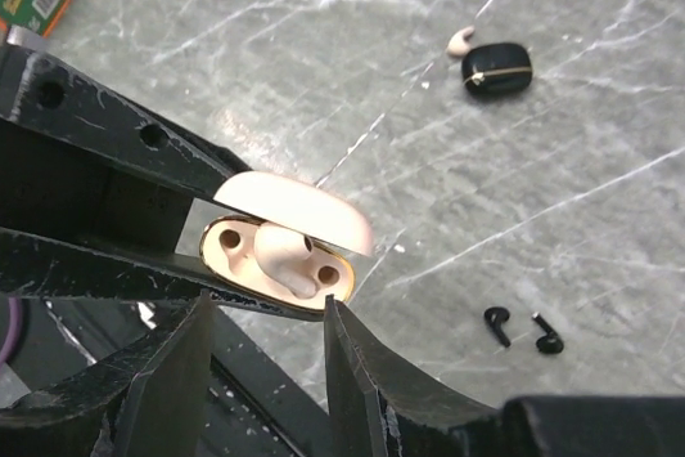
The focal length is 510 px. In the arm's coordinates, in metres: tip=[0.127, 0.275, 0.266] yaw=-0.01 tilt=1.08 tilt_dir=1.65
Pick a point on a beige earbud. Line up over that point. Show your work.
Beige earbud: pixel (293, 264)
Where the gripper would land: (283, 316)
Error right in the image: about 0.007 m
Error up in the image: about 0.015 m
Image right, in the arm's axes = (cos(yaw), sin(yaw)) = (cos(-0.01), sin(-0.01)) = (1.000, -0.010)
Image up, in the arm's axes = (-sin(yaw), cos(yaw)) = (0.010, 1.000)
Move = error right * image right + error up * image up = 0.007 * (1.000, -0.010) + 0.015 * (0.010, 1.000) = (0.007, 0.015) m
Goal = tip + move = (0.127, 0.275) + (0.007, 0.015) = (0.134, 0.290) m
Length of the move = sqrt(0.007^2 + 0.015^2) = 0.017 m
Lined up to begin with (within 0.02 m)? 0.017 < 0.02, so yes
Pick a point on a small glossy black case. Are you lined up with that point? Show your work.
Small glossy black case: pixel (499, 67)
Where the gripper would land: (283, 316)
Error right in the image: about 0.136 m
Error up in the image: about 0.206 m
Image right, in the arm's axes = (cos(yaw), sin(yaw)) = (cos(-0.01), sin(-0.01)) = (1.000, -0.010)
Image up, in the arm's axes = (-sin(yaw), cos(yaw)) = (0.010, 1.000)
Move = error right * image right + error up * image up = 0.136 * (1.000, -0.010) + 0.206 * (0.010, 1.000) = (0.138, 0.205) m
Goal = tip + move = (0.127, 0.275) + (0.138, 0.205) = (0.265, 0.480) m
Length of the move = sqrt(0.138^2 + 0.205^2) = 0.247 m
Lined up (within 0.02 m)? 0.247 >= 0.02, so no
